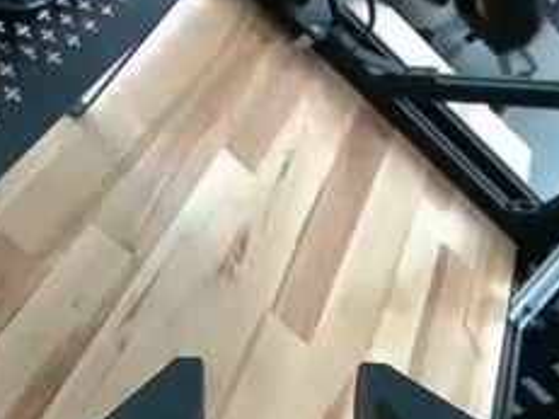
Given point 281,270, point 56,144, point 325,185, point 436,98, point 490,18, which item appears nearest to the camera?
point 490,18

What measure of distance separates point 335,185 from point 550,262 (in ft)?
0.80

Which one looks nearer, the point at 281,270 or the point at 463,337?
the point at 281,270

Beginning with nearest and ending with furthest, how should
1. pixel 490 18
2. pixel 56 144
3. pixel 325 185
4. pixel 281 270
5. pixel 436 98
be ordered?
pixel 490 18 < pixel 56 144 < pixel 281 270 < pixel 325 185 < pixel 436 98

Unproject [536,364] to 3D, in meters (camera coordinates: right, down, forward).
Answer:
(0.290, 0.177, 0.901)

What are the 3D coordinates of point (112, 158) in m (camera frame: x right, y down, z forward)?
(-0.114, -0.034, 0.532)

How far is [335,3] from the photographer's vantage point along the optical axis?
30.41 inches

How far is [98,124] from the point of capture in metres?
0.54

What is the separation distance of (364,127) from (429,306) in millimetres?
186

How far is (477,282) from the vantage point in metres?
0.75

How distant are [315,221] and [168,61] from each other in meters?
0.17

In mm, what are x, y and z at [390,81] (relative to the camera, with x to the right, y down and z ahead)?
(105, -122, 774)

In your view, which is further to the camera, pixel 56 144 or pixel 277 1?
pixel 277 1

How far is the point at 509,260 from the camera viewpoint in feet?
2.65

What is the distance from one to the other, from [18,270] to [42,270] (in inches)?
0.59

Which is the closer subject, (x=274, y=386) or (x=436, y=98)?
(x=274, y=386)

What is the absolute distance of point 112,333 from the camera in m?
0.46

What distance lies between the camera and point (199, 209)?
1.838ft

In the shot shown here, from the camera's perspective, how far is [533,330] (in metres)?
0.88

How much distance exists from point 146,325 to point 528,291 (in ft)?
1.41

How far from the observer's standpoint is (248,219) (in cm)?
58.8

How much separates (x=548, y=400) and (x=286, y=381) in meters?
0.51

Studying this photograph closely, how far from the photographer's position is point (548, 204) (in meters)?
0.81
